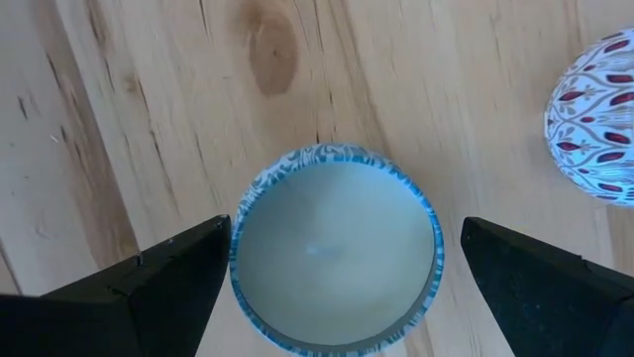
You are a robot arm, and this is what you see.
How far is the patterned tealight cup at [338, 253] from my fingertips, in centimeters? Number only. 1.3
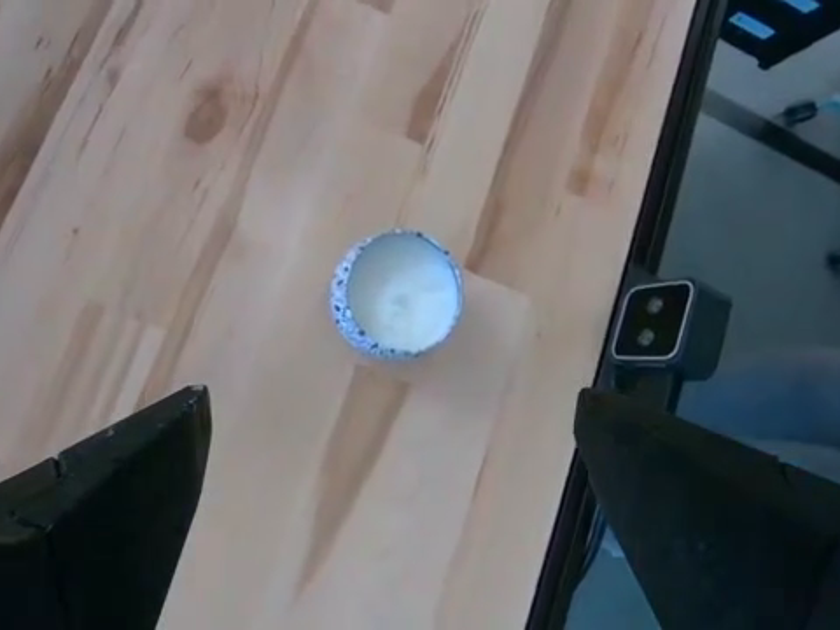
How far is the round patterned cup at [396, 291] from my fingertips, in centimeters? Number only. 17.3
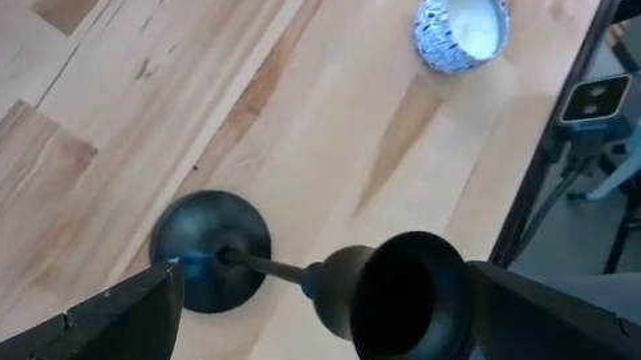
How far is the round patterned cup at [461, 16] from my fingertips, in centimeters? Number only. 26.6
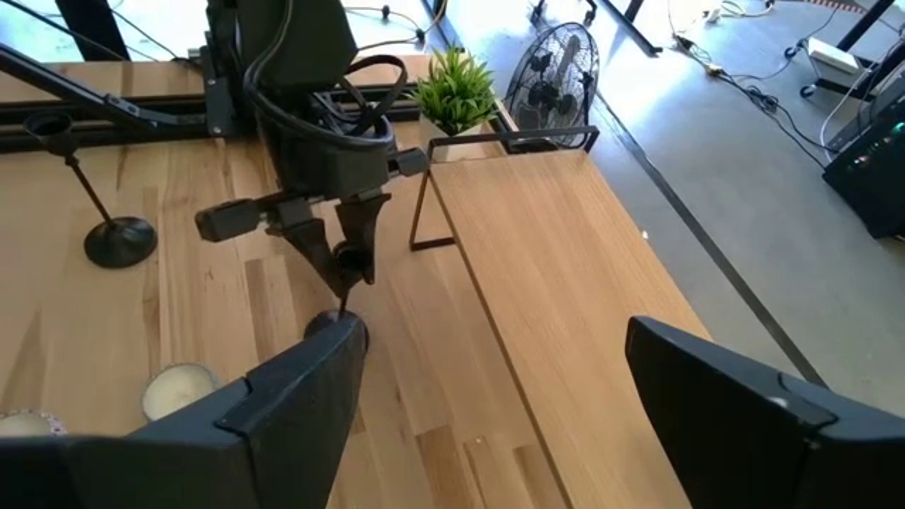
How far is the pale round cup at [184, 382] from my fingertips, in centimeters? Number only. 42.1
